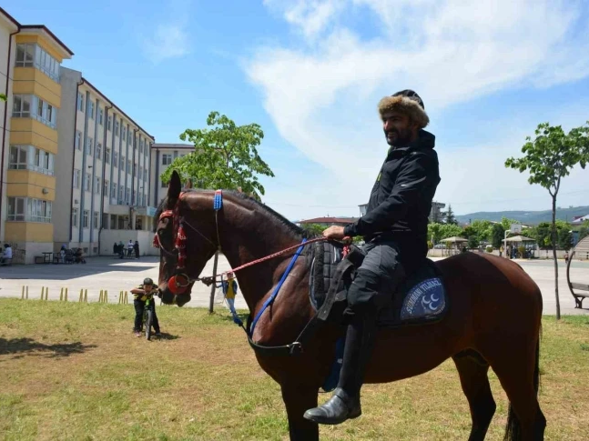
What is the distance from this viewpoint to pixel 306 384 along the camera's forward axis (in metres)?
3.22

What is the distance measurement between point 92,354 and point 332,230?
284 inches

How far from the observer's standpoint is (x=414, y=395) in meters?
6.43

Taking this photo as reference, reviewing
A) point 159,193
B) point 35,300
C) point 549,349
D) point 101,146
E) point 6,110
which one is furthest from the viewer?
point 159,193

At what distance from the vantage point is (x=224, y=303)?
15.6 metres

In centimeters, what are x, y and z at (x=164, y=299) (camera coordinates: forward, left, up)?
(351, 103, -63)

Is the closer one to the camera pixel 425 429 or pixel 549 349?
pixel 425 429

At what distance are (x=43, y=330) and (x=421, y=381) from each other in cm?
870

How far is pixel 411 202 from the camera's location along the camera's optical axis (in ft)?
10.1

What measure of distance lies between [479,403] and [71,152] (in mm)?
42145

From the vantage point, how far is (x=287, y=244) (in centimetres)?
352

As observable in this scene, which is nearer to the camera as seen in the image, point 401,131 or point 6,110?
point 401,131

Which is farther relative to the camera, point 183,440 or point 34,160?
point 34,160

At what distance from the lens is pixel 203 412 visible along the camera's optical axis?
18.6ft

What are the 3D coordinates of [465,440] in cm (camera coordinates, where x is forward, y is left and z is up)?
(486, -190, -245)

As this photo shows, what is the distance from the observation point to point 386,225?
3.10m

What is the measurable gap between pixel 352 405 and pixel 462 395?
4145mm

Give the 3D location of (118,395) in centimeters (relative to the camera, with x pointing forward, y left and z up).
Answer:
(626, 248, -248)

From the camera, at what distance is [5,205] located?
100 feet

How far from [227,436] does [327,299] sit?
275 cm

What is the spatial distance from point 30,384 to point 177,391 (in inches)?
91.7

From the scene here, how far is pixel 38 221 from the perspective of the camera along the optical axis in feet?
107

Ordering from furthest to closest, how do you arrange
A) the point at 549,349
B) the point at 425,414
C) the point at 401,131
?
the point at 549,349, the point at 425,414, the point at 401,131
